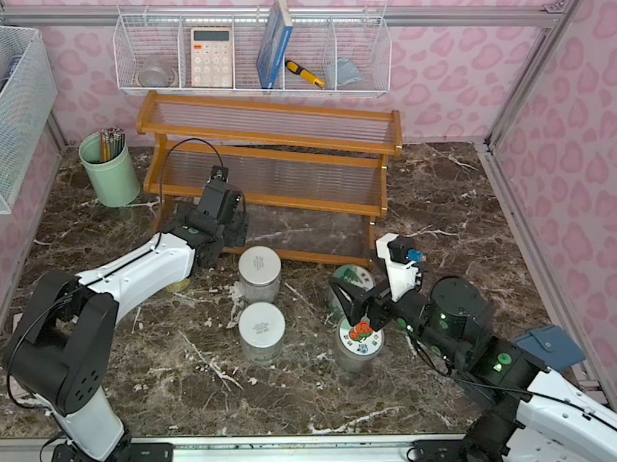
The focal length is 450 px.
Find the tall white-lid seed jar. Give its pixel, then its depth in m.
(260, 266), 0.881 m
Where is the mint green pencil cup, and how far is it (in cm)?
(116, 183), 104.8 cm
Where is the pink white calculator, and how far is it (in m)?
(212, 50), 0.956 m
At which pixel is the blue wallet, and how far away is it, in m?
(548, 343), 0.857 m
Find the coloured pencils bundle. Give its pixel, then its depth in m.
(112, 139), 1.009 m
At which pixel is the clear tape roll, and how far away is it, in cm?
(152, 76), 98.0 cm
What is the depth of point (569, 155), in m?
1.00
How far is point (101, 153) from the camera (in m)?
1.03
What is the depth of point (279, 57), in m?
0.90
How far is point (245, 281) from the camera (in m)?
0.87
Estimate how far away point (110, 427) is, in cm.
62.7
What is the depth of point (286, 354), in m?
0.87
